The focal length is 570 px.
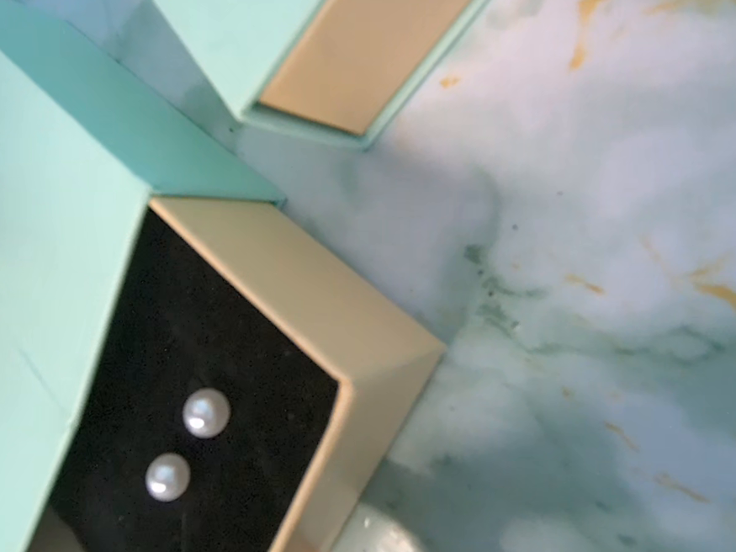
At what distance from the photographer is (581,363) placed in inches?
3.55

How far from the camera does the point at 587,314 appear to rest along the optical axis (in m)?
0.09

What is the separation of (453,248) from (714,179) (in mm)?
38

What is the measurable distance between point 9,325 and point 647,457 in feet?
0.38

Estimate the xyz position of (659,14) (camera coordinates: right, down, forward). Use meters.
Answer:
(0.041, -0.035, 0.084)

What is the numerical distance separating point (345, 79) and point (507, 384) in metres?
0.05

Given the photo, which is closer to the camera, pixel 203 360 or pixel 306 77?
pixel 306 77

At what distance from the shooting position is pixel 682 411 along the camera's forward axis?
0.08 metres

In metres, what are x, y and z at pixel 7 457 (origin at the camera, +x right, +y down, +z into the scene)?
(-0.073, 0.034, 0.109)

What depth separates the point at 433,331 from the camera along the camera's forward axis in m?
0.10

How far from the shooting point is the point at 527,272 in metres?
0.09

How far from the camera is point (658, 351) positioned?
8.5 centimetres

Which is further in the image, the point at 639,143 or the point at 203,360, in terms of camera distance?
the point at 203,360

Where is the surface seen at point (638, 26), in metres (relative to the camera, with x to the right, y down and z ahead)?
(0.039, -0.034, 0.085)

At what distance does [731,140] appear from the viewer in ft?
0.27

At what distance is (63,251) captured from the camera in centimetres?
9.7

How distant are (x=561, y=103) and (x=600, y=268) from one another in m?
0.03

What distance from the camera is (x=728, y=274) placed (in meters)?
0.08

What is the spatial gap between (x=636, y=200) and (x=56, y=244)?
0.10 m

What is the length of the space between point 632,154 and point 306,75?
0.159 ft
